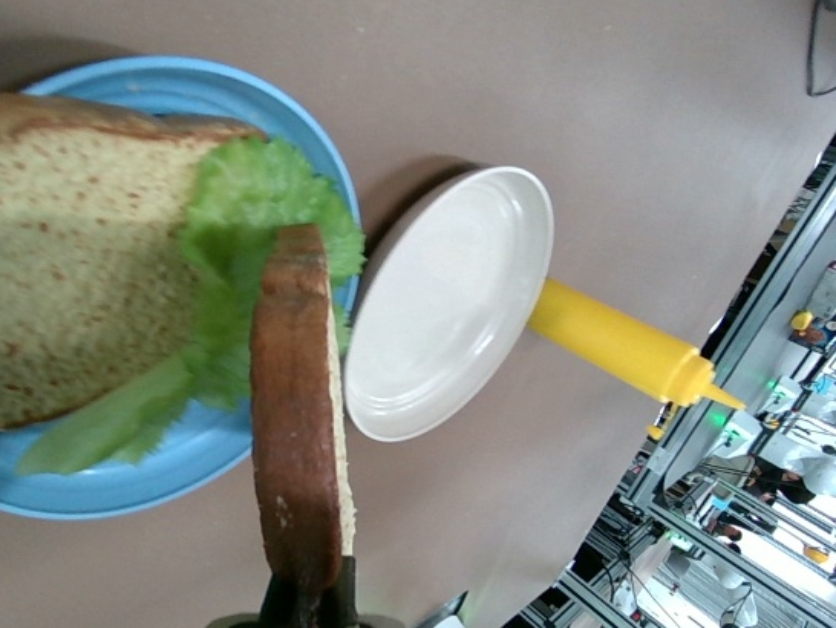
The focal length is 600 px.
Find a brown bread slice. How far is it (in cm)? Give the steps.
Position in the image: (26, 299)
Edge pixels: (58, 98), (58, 415)
Apparent size = 415 - 98 = 317 px
True size ≈ 9.5 cm
Depth = focal length · true size / apparent size = 600 · 9.5 / 317 = 18.0 cm
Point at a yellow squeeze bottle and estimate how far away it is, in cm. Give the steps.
Position in the image: (614, 346)
Edge pixels: (626, 382), (652, 327)
Apparent size = √((652 - 626)² + (382 - 327)²) = 61 px
True size ≈ 4.7 cm
Depth = focal length · true size / apparent size = 600 · 4.7 / 61 = 46.2 cm
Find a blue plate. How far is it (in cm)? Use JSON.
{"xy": [164, 467], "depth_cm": 28.4}
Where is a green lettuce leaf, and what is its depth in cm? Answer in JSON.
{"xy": [247, 235], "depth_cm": 19.4}
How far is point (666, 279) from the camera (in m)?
0.779
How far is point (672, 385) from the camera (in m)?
0.438
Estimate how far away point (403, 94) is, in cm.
30.2
